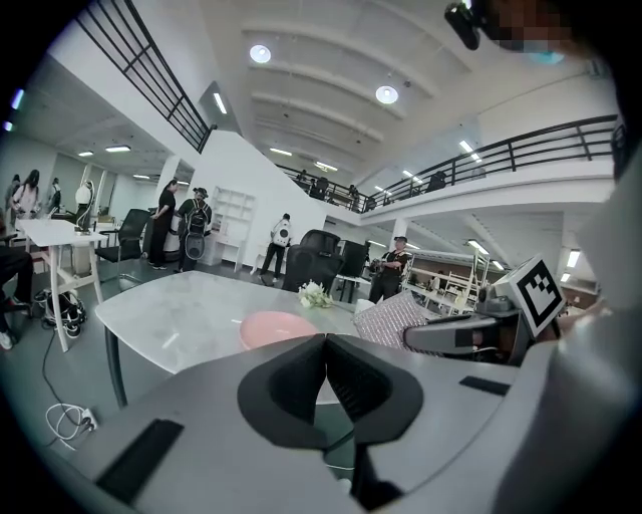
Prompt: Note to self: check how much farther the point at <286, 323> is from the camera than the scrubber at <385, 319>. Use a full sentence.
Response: The difference in camera distance, the point at <286, 323> minus the scrubber at <385, 319>, is 0.34 meters.

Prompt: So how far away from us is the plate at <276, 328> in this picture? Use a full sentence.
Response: The plate at <276, 328> has a depth from the camera of 0.48 meters.

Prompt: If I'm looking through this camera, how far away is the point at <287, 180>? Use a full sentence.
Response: The point at <287, 180> appears at a camera distance of 3.70 meters.

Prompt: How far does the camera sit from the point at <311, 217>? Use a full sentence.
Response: The photo places the point at <311, 217> at a depth of 3.96 meters.

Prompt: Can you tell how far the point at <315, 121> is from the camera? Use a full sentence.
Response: Measured from the camera, the point at <315, 121> is 4.21 meters away.

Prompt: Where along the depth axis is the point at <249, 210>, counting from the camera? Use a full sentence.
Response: The point at <249, 210> sits 3.50 meters from the camera.

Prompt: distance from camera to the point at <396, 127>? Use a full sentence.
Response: From where the picture was taken, the point at <396, 127> is about 3.64 meters away.

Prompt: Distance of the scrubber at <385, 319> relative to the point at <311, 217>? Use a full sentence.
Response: Measured in 3D, the distance from the point at <311, 217> to the scrubber at <385, 319> is 4.00 meters.

